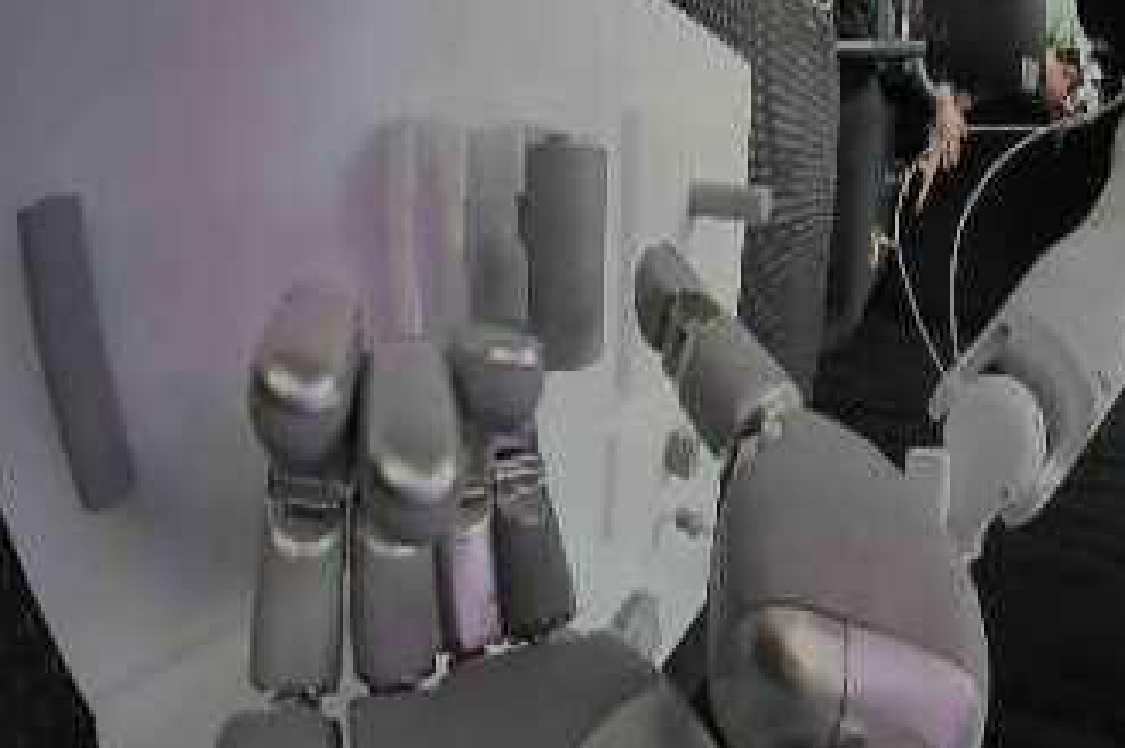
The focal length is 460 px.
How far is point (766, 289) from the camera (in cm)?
38.7
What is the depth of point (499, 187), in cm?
14.9
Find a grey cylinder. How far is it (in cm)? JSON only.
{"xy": [560, 214], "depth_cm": 13.6}
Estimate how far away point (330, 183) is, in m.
0.11
